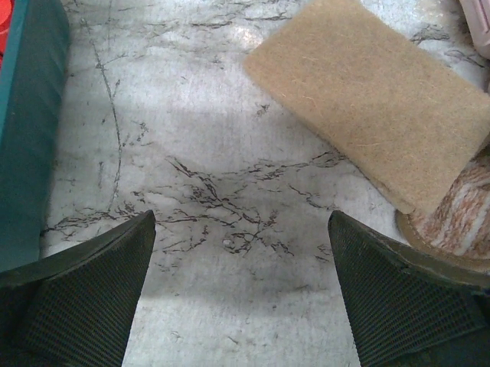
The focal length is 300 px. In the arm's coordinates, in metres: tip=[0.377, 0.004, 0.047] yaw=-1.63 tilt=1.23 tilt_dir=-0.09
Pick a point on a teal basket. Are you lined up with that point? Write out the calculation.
Teal basket: at (34, 57)
Where the gripper would land if lowered vertically: (232, 234)
Offset right in the picture ≈ -0.103 m
Offset up in the picture ≈ 0.076 m
Picture right, in the arm's axes = (cos(yaw), sin(yaw)) = (cos(-1.63), sin(-1.63)) = (-0.059, -0.998)
Picture up, in the arm's axes = (-sin(yaw), cos(yaw)) = (0.998, -0.059)
Move = offset right × picture right + offset up × picture up = -0.103 × (-0.059, -0.998) + 0.076 × (0.998, -0.059) = (0.082, 0.098) m
Goal = tip + move = (0.377, 0.004) + (0.082, 0.098) = (0.459, 0.102) m
Distance to move = √(0.082² + 0.098²) = 0.128 m
Lined up (within 0.02 m)? 0.128 ≥ 0.02, so no
